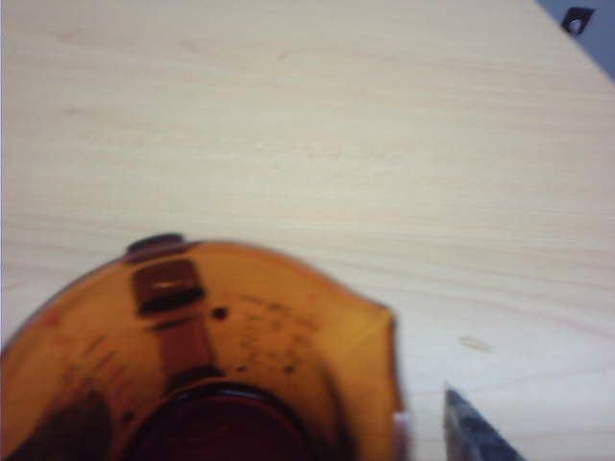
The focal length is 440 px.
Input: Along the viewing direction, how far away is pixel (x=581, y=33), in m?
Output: Estimated at 1.527 meters.
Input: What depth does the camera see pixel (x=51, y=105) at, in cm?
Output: Approximately 21.0 centimeters.
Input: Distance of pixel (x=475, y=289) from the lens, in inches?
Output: Estimated at 6.3 inches.
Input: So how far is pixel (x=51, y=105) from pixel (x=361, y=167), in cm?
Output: The distance is about 15.1 centimeters.
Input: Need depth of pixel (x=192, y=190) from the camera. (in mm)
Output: I'd say 180 millimeters.
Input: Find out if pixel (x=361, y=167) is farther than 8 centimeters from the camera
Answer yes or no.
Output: yes
